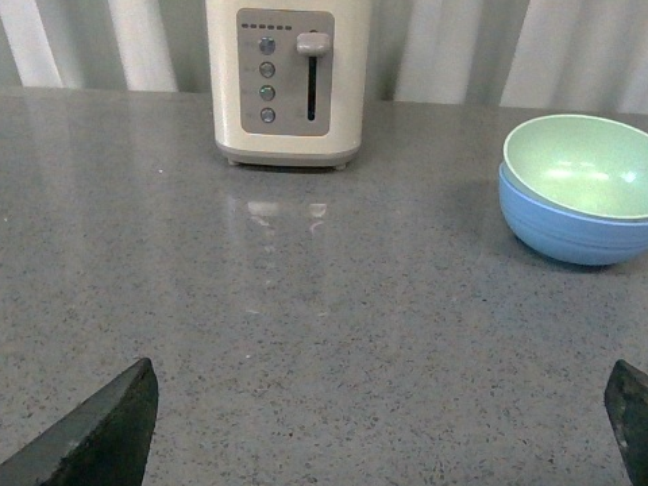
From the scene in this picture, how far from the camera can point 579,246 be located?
384 millimetres

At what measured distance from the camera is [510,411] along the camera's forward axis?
0.286 metres

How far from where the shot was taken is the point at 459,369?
0.314 m

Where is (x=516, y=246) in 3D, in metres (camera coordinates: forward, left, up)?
(0.443, -0.158, -0.003)

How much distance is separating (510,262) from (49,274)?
1.137 feet

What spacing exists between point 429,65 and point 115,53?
0.446m

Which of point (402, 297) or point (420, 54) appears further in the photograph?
point (420, 54)

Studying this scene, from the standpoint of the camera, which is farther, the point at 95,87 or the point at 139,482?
the point at 95,87

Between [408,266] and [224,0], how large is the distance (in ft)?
0.894

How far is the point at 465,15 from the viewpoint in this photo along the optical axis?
2.377 feet

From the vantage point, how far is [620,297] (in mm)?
384

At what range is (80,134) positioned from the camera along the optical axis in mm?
646

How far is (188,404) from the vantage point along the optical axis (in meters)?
0.283

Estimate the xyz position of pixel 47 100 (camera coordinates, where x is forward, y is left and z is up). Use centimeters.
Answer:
(76.4, 38.9, 20.0)

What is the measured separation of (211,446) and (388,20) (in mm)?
644

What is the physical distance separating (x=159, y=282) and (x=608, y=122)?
1.234 feet

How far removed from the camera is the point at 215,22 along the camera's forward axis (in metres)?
0.477

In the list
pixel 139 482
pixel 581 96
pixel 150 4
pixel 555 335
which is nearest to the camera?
pixel 139 482

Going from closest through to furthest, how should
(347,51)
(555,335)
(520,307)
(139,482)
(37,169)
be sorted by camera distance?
(139,482), (555,335), (520,307), (347,51), (37,169)

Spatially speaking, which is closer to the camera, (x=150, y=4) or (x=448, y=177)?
(x=448, y=177)

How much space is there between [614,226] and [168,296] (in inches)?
12.12

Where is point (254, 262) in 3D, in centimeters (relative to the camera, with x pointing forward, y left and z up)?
(41.0, 5.3, -1.5)

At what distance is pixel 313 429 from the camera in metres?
0.271
